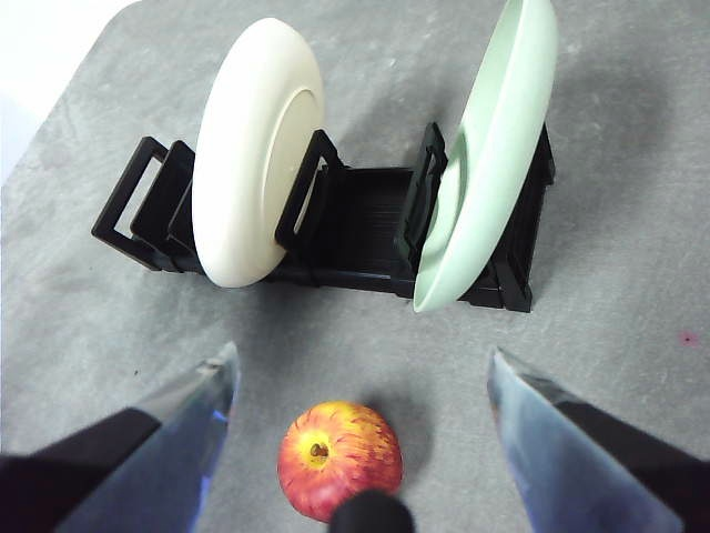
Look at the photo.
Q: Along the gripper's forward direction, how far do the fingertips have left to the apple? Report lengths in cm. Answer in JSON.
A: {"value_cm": 11.2}
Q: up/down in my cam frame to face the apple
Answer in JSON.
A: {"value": "down"}
